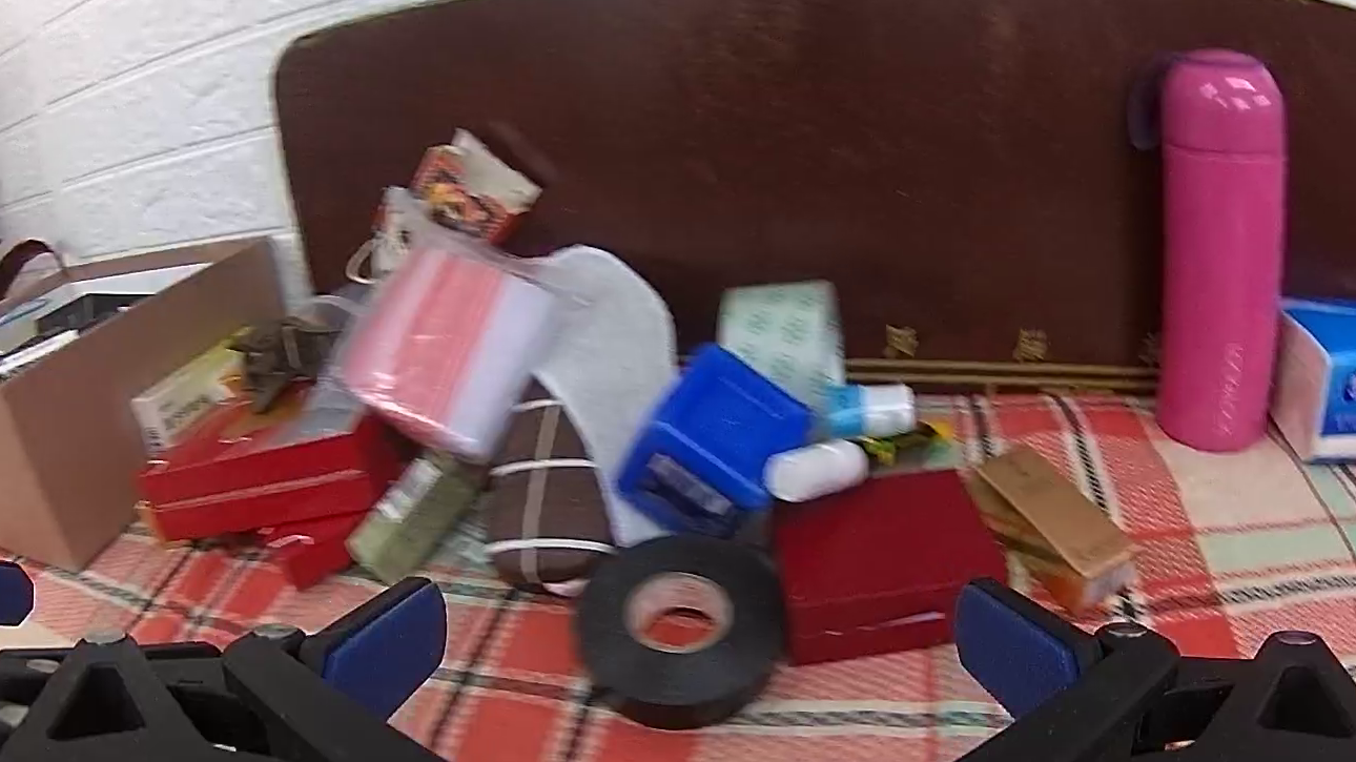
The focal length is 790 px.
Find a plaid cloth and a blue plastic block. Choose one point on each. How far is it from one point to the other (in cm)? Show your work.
Plaid cloth: pixel (1315, 555), depth ≈ 26.3 cm
Blue plastic block: pixel (717, 453), depth ≈ 28.1 cm
Offset in the image plane ≈ 26.8 cm
Depth offset = 28.1 − 26.3 = 1.8 cm
Total distance = √(offset in the image plane² + depth offset²) = √(26.8² + 1.8²) = 26.9 cm
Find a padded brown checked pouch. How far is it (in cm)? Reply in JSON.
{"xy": [542, 496], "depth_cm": 32.3}
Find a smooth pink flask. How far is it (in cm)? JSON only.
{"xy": [1219, 248], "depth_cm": 30.8}
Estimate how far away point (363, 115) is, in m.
0.44
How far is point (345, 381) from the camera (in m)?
0.33
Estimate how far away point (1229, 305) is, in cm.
31.5
